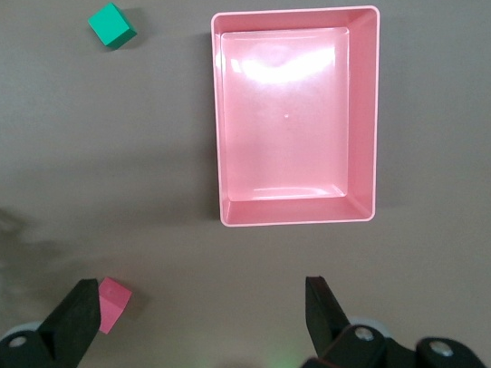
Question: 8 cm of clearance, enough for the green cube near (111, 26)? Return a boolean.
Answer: True

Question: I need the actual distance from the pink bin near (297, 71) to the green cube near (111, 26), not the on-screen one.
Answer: Looks like 31.3 cm.

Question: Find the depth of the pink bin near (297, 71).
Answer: About 60.2 cm.

